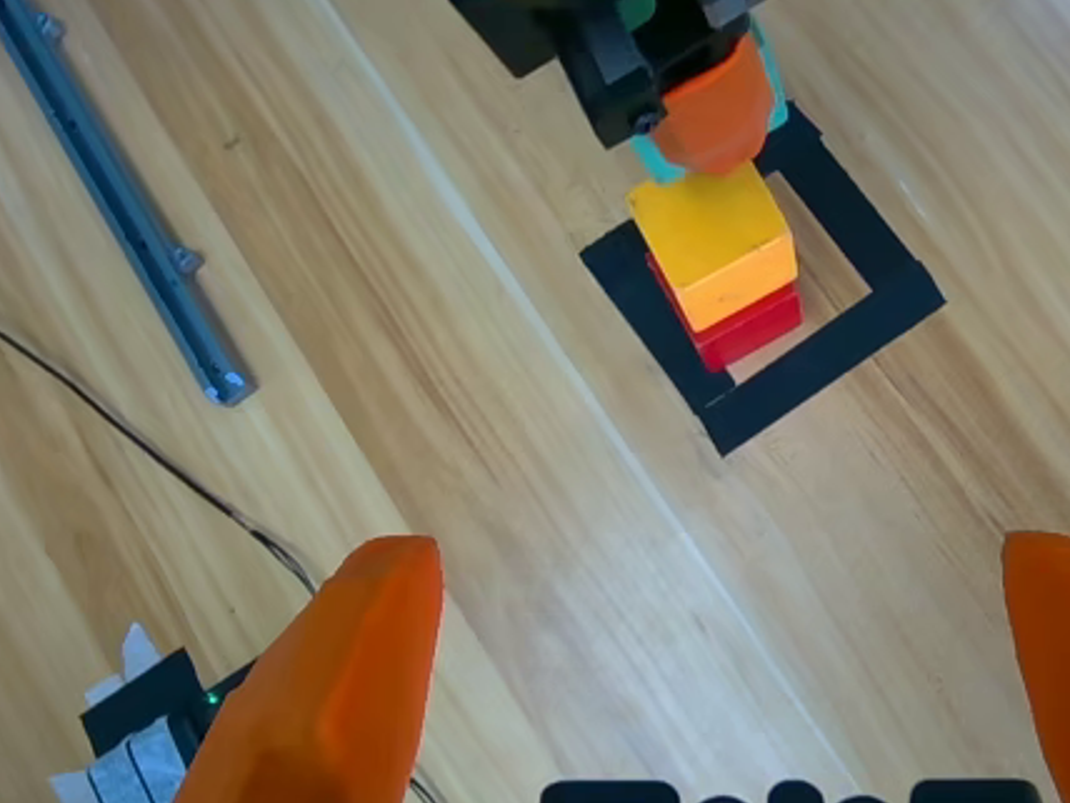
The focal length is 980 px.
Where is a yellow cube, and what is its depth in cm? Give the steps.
Position in the image: (716, 231)
Edge pixels: (659, 264), (775, 206)
Span in pixels = √((775 − 659)² + (264 − 206)²) = 130 px
Physical span ≈ 4.0 cm
Depth = focal length × physical span / span in pixels = 980 × 4.0 / 130 = 30.2 cm
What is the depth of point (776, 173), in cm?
38.2
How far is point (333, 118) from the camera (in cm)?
41.5
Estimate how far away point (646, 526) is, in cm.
37.7
